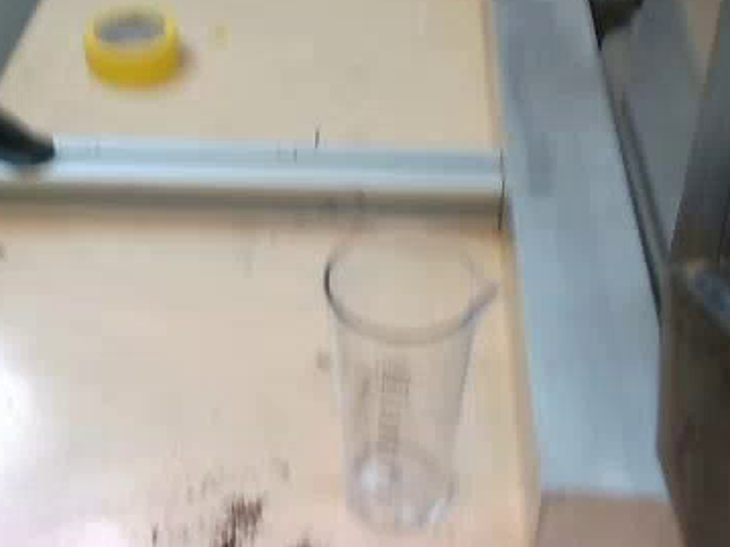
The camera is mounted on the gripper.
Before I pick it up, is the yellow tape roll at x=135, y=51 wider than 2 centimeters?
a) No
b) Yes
b
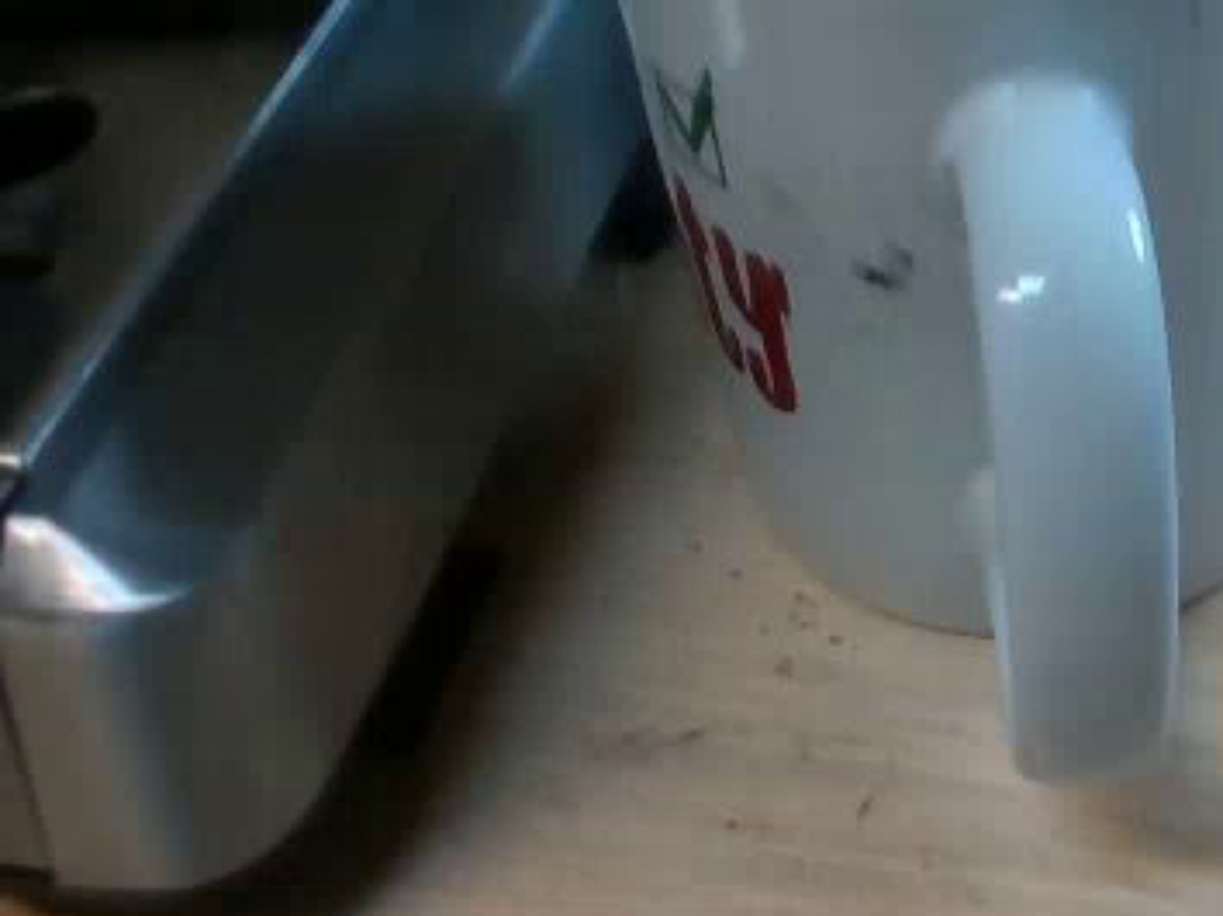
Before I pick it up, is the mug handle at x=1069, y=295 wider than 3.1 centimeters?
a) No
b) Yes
a
